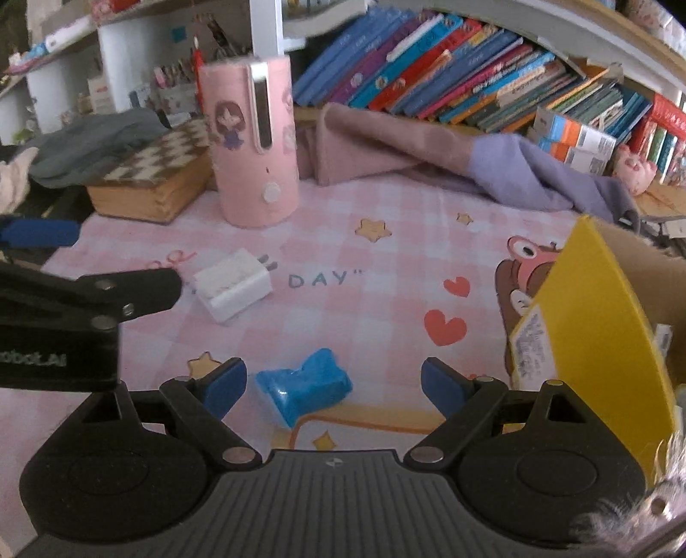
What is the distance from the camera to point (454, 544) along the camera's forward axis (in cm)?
3.3

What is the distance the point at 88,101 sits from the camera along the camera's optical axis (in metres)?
0.60

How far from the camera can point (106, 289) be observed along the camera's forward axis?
84 mm

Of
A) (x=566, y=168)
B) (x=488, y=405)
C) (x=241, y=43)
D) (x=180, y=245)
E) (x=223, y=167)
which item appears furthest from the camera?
(x=241, y=43)

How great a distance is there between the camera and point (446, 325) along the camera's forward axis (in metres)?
0.23

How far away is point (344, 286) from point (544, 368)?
0.531ft

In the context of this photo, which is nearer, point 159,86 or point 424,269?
point 424,269

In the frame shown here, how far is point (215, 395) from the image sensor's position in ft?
0.33

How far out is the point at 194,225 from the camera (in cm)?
31.8

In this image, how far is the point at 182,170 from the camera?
317mm

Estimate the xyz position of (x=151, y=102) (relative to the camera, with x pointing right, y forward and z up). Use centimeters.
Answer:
(-42.4, 57.3, 43.2)

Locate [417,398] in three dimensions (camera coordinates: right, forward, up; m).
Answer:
(0.054, 0.190, -0.072)

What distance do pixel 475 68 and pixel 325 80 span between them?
24.1 cm

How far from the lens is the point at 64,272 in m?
0.27

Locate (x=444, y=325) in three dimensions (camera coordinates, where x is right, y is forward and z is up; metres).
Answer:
(0.085, 0.231, -0.029)

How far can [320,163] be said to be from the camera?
355 mm

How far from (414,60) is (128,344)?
0.51 metres

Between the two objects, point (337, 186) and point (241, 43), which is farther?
point (241, 43)

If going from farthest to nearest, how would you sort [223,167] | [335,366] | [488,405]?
[223,167] > [335,366] > [488,405]

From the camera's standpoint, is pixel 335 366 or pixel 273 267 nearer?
pixel 335 366

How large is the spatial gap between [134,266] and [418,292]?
0.27 m

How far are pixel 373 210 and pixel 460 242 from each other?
9.8cm

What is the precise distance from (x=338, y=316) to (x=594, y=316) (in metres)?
0.17
